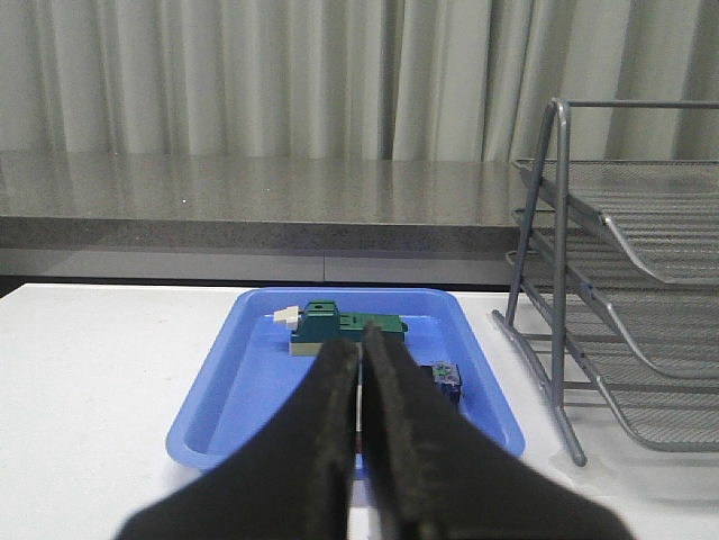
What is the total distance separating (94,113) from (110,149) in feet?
0.29

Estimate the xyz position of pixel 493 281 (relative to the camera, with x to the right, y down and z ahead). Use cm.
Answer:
(18.7, 5.1, 77.3)

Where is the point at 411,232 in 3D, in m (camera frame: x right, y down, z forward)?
(0.069, -0.017, 0.742)

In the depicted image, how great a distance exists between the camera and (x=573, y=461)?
0.42 metres

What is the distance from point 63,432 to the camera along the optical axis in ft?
1.51

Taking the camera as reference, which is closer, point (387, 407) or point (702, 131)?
point (387, 407)

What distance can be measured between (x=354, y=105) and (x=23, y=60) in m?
0.76

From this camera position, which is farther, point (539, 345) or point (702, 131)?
point (702, 131)

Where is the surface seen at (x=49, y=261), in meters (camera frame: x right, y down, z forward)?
(-0.429, 0.023, 0.768)

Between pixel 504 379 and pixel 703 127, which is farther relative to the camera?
pixel 703 127

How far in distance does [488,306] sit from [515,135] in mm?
708

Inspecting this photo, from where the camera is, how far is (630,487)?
40.6cm

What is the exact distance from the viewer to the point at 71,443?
44.5 cm

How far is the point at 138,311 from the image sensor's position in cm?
68.9

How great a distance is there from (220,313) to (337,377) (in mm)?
613

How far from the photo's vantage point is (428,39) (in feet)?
4.15

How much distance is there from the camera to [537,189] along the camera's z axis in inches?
21.56

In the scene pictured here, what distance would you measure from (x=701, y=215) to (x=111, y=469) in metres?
0.57

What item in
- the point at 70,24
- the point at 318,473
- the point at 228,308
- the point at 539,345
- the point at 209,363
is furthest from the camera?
the point at 70,24

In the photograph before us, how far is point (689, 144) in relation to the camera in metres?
1.31

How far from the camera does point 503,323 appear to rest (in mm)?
633

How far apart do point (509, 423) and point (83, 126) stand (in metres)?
1.22

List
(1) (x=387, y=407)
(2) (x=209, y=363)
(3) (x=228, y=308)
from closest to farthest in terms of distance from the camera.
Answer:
(1) (x=387, y=407) < (2) (x=209, y=363) < (3) (x=228, y=308)
